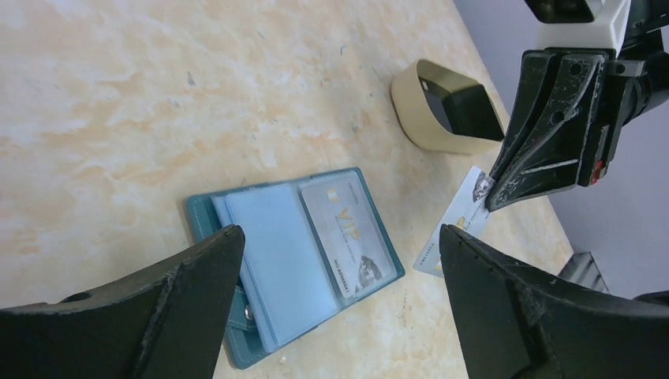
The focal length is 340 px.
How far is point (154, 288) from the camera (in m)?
0.081
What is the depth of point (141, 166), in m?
0.198
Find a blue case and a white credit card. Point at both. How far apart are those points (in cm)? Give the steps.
Blue case: at (270, 197), depth ≈ 23.2 cm
White credit card: at (335, 199), depth ≈ 27.1 cm
Gap across the image ≈ 4.3 cm
Depth gap = 27.1 - 23.2 = 3.9 cm
Straight-line distance = √(gap across the image² + depth gap²) = √(4.3² + 3.9²) = 5.8 cm
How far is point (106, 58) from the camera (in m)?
0.207
